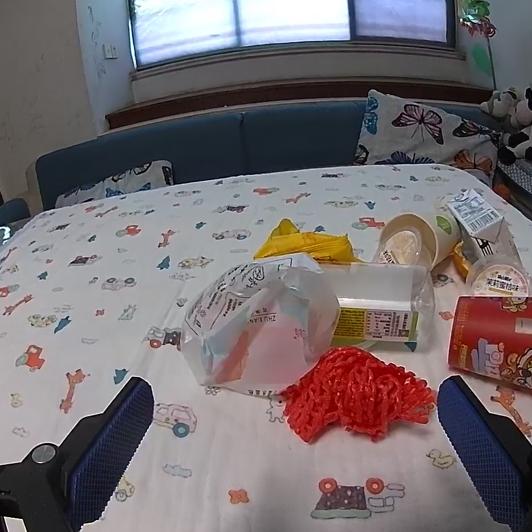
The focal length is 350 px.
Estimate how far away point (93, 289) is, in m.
0.399
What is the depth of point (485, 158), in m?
1.212
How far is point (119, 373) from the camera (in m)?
0.281
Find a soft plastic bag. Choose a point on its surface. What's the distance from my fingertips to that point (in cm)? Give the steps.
Where the fingertips would meet: at (291, 373), depth ≈ 13.1 cm
Soft plastic bag: at (259, 327), depth ≈ 22.6 cm
Ahead = object depth - fingertip depth = 22.6 - 13.1 = 9.5 cm
Right of the fingertips ≈ -2.1 cm
Down from the fingertips ≈ -0.5 cm
Straight-line distance = sqrt(ahead^2 + right^2 + down^2) = sqrt(9.5^2 + (-2.1)^2 + (-0.5)^2) = 9.7 cm
